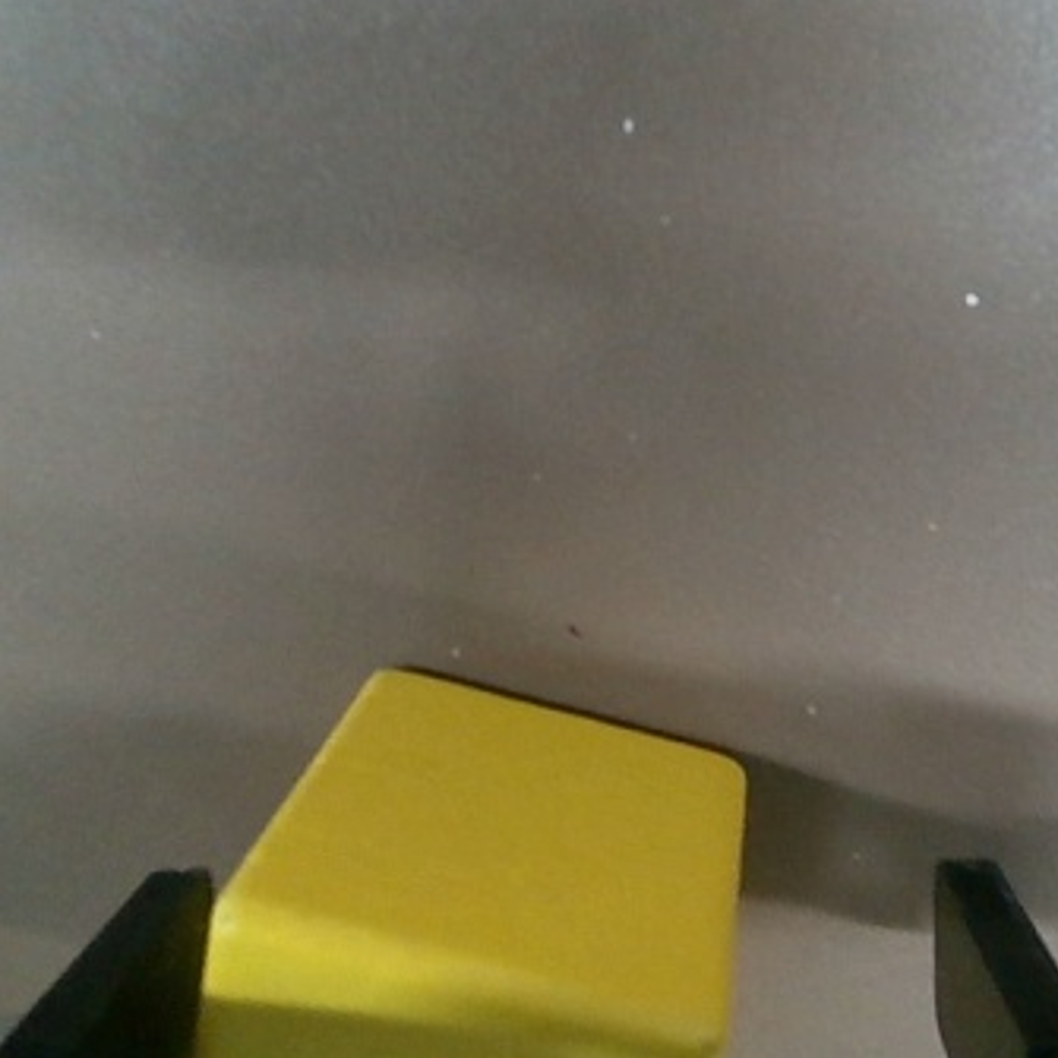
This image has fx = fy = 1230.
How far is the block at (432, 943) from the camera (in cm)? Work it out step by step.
Actual size ≈ 5.2 cm
Edges: (214, 928), (731, 965)
Size in the image = √((731 - 214)² + (965 - 928)²) = 518 px
Distance = focal length × actual size / size in the image = 1230 × 5.2 / 518 = 12.3 cm
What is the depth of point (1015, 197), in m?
0.13
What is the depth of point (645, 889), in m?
0.13
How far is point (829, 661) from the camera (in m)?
0.15
